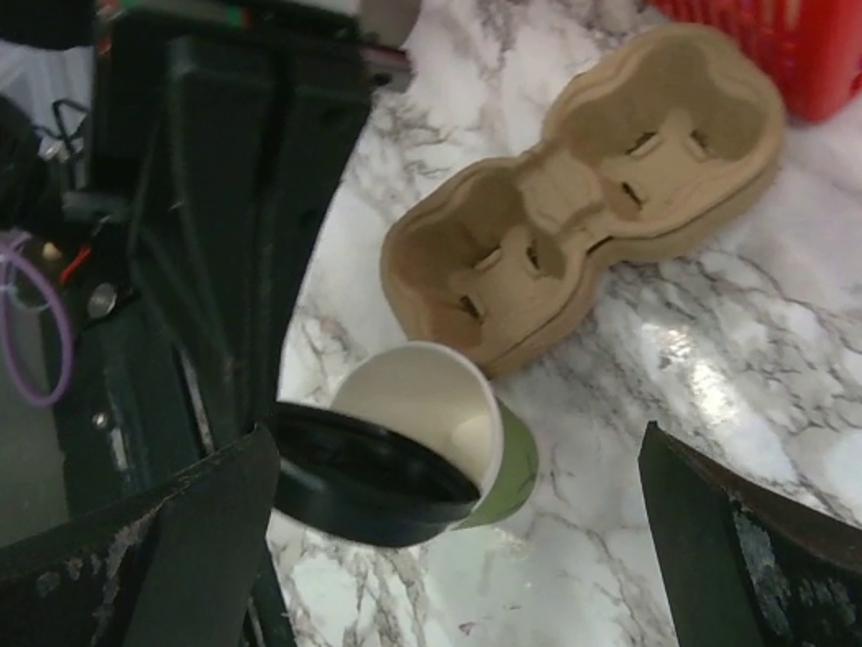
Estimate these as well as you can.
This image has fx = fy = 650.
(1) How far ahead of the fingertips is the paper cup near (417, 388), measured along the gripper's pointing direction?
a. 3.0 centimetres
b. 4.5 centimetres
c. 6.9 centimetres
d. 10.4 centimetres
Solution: d
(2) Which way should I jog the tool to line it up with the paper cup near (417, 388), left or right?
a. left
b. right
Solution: a
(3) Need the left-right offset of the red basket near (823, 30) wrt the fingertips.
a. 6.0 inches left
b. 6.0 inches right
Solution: b
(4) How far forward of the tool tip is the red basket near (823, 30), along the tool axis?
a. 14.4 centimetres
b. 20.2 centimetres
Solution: b
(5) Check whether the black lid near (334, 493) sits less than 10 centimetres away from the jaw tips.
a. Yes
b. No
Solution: a
